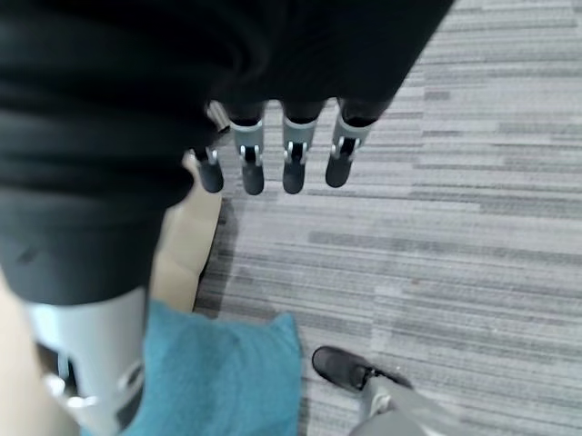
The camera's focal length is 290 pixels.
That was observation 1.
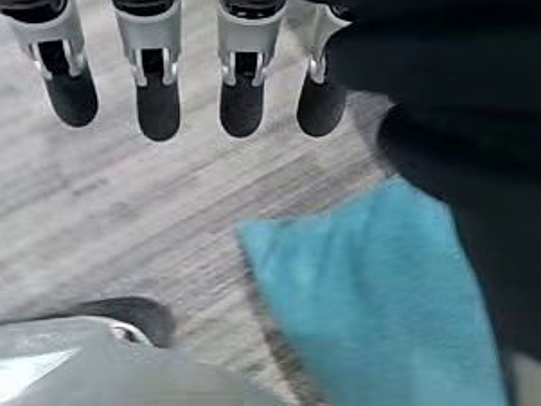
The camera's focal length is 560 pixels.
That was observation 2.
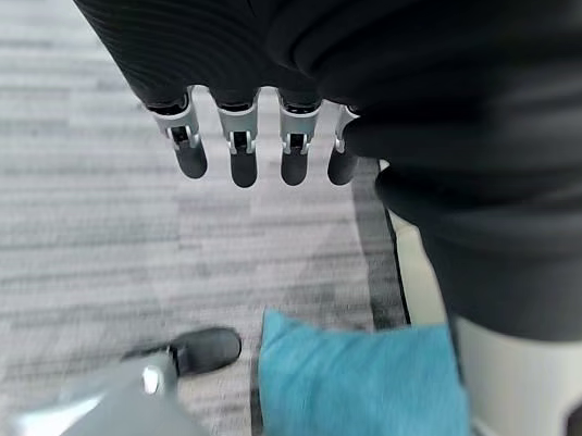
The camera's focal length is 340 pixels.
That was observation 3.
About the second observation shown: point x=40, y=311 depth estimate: 507mm
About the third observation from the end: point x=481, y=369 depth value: 490mm
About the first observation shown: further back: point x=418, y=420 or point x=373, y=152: Point x=373, y=152
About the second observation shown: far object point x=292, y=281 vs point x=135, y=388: Point x=292, y=281
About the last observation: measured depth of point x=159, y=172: 599mm
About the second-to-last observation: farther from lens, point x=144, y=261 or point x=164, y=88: Point x=144, y=261
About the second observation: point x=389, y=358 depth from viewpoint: 459mm
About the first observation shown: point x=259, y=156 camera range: 168mm
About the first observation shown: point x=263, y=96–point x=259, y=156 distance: 83mm
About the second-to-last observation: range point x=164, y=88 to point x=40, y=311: 399mm
